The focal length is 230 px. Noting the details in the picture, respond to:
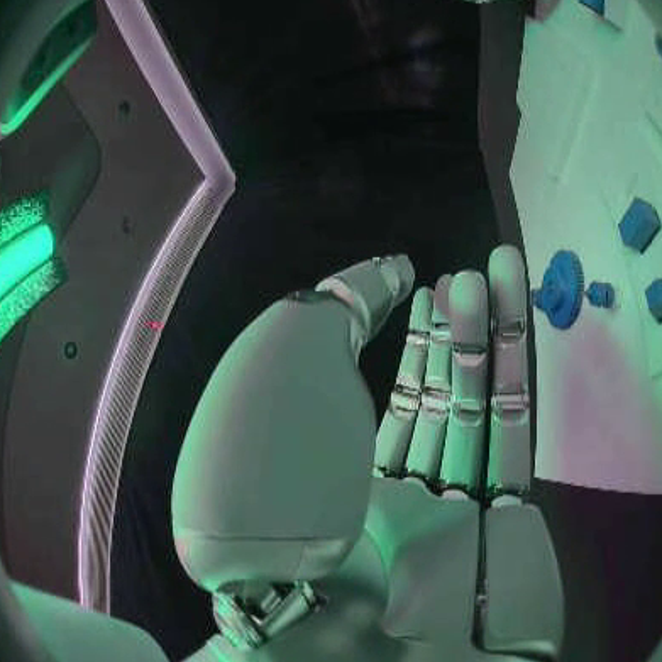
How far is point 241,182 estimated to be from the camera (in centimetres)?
135.6

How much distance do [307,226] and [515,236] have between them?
80.3 cm

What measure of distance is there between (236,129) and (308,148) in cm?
49.9

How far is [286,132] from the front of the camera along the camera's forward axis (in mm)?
1049

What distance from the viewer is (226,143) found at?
1.236 meters

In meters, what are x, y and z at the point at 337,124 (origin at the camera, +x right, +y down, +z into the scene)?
(0.013, -0.794, 0.938)

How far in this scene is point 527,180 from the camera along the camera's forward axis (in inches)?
8.35

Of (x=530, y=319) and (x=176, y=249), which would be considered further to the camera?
(x=176, y=249)

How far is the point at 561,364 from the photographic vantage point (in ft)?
0.476

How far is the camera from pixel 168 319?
1245 millimetres

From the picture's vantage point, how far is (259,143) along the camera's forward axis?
1.147 meters

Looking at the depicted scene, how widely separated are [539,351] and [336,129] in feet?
3.730

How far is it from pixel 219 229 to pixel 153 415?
95.5 cm

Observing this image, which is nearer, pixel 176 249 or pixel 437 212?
pixel 437 212

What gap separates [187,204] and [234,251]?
0.539 m

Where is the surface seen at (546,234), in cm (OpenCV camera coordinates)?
(23.9, -9.2, 17.7)

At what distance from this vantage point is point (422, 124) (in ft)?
2.558

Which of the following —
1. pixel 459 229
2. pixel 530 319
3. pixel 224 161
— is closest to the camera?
pixel 530 319

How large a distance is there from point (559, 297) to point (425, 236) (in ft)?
2.002

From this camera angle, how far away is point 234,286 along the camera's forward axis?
40.35 inches

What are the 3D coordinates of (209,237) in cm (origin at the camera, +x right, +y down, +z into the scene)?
(-76.8, -46.5, 129.5)

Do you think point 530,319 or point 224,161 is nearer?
point 530,319

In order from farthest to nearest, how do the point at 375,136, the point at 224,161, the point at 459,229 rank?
the point at 224,161 → the point at 375,136 → the point at 459,229
